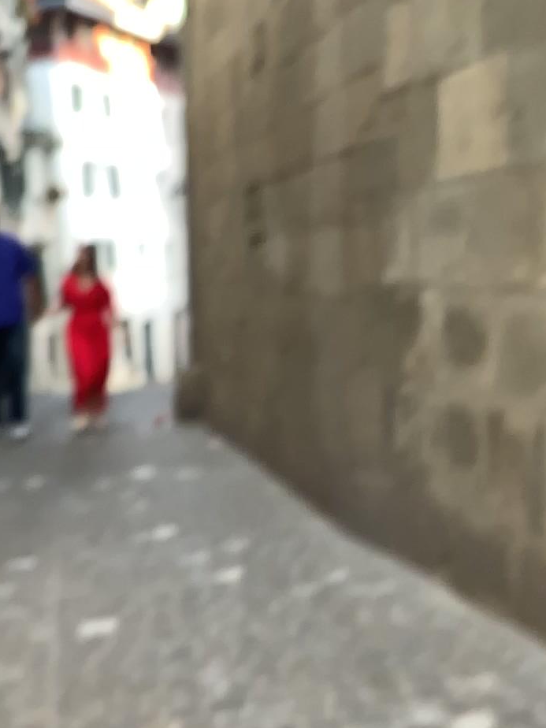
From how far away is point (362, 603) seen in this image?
4.24 m

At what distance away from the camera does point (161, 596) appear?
4.55 m

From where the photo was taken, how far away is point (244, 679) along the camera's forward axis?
3.59 metres

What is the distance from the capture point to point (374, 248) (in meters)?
4.87

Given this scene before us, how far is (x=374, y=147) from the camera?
4.87 metres

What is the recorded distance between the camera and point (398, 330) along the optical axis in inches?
183

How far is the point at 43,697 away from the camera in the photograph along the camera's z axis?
140 inches
